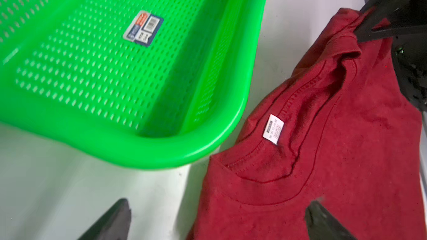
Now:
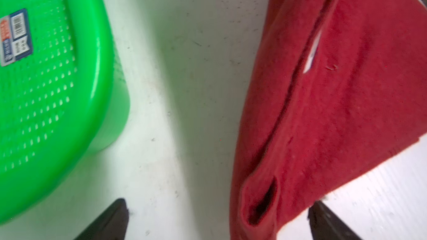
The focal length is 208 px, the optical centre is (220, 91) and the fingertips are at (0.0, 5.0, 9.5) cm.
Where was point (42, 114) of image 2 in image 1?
[121, 88]
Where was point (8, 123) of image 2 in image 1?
[95, 73]
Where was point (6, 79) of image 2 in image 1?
[119, 47]
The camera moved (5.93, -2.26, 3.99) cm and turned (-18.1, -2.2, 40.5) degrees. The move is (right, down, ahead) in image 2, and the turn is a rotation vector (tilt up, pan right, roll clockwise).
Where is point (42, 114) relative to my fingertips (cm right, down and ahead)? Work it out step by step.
In image 1: (121, 88)
Lens distortion: small
Without the rotation = (121, 88) rotated by (18.1, 2.2, -40.5) degrees = (129, 89)
Shift in x = 129 − 42 = 87 px
Pixels from centre = 129 − 220 = -91 px
Depth = (focal length × move right − pixels from centre × move ahead) / shift = (208 × 5.93 − (-91) × 3.99) / 87 = (1233.44 − (-363.09)) / 87 = 1596.53 / 87 = 18.4 cm
Right of the camera ≈ -15.9 cm
Down from the camera ≈ 1.9 cm
Offset = (right, down, depth) − fingertips = (-15.9, 1.9, 18.4) − (0.0, 5.0, 9.5) = (-15.9, -3.1, 8.9) cm
Between the fingers? no
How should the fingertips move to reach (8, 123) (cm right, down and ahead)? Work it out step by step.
In image 1: (95, 73)
Lens distortion: small
Without the rotation = (95, 73) rotated by (18.1, 2.2, -40.5) degrees = (100, 95)
Shift in x = 100 − 8 = 92 px
Pixels from centre = 100 − 220 = -120 px
Depth = (focal length × move right − pixels from centre × move ahead) / shift = (208 × 5.93 − (-120) × 3.99) / 92 = (1233.44 − (-478.8)) / 92 = 1712.24 / 92 = 18.6 cm
Right of the camera ≈ -19.1 cm
Down from the camera ≈ 2.7 cm
Offset = (right, down, depth) − fingertips = (-19.1, 2.7, 18.6) − (0.0, 5.0, 9.5) = (-19.1, -2.3, 9.1) cm
Between the fingers? no
